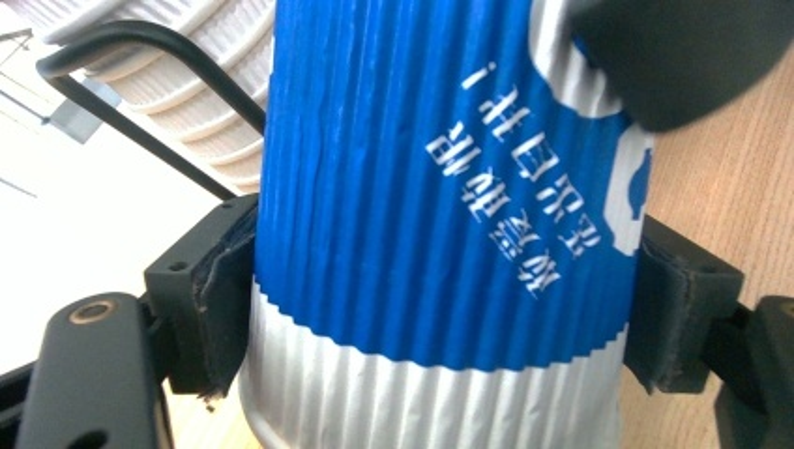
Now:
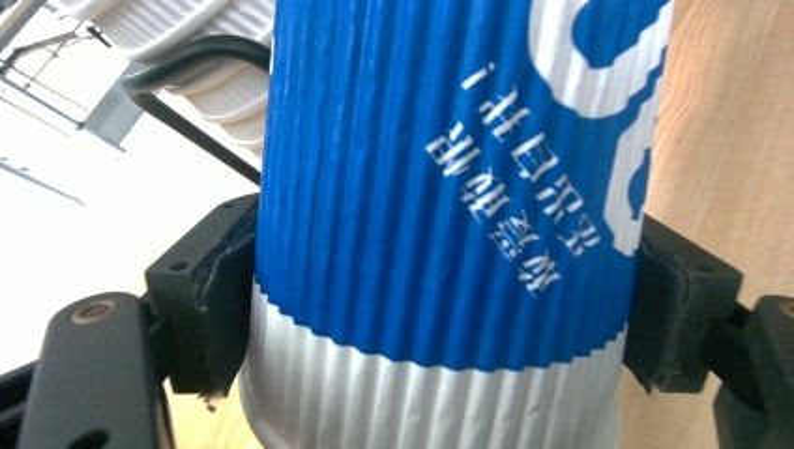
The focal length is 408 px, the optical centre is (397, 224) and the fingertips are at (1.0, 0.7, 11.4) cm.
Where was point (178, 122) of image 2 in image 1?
[106, 111]
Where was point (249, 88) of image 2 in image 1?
[170, 78]
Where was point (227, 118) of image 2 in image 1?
[152, 108]
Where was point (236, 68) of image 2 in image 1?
[154, 55]
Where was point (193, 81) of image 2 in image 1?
[110, 67]
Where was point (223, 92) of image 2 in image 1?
[143, 80]
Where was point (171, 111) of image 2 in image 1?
[97, 99]
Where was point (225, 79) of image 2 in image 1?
[144, 67]
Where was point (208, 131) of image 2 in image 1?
[139, 123]
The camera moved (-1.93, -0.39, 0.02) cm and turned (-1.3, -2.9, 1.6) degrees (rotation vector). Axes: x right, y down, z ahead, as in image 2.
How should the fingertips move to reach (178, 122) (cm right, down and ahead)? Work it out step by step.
In image 1: (106, 111)
Lens distortion: small
With the camera's turn undone = (106, 111) rotated by (1.3, 2.9, -1.6) degrees = (131, 113)
Parallax in x = 131 - 178 = -47 px
Pixels from centre = 131 - 397 = -266 px
Depth = (focal length × move right - pixels from centre × move ahead) / parallax = (408 × (-1.93) - (-266) × 0.02) / (-47) = (-787.44 - (-5.32)) / (-47) = -782.12 / (-47) = 16.6 cm
Right of the camera = (x - centre x) × depth / focal length = (178 - 397) × 16.6 / 408 = -8.9 cm
Down from the camera = (y - centre y) × depth / focal length = (122 - 224) × 16.6 / 408 = -4.2 cm
From the fingertips = (right, down, depth) - fingertips = (-8.9, -4.2, 16.6) - (1.0, 0.7, 11.4) = (-9.9, -4.9, 5.2) cm
Is that point where the fingertips would close? no
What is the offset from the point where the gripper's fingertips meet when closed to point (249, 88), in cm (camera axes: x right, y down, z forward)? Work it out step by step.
In image 1: (170, 78)
Lens distortion: small
With the camera's turn undone = (170, 78) rotated by (1.3, 2.9, -1.6) degrees = (191, 78)
Parallax in x = 191 - 249 = -58 px
Pixels from centre = 191 - 397 = -206 px
Depth = (focal length × move right - pixels from centre × move ahead) / parallax = (408 × (-1.93) - (-206) × 0.02) / (-58) = (-787.44 - (-4.12)) / (-58) = -783.32 / (-58) = 13.5 cm
Right of the camera = (x - centre x) × depth / focal length = (249 - 397) × 13.5 / 408 = -4.9 cm
Down from the camera = (y - centre y) × depth / focal length = (88 - 224) × 13.5 / 408 = -4.5 cm
From the fingertips = (right, down, depth) - fingertips = (-4.9, -4.5, 13.5) - (1.0, 0.7, 11.4) = (-5.9, -5.2, 2.1) cm
Is that point where the fingertips would close? no
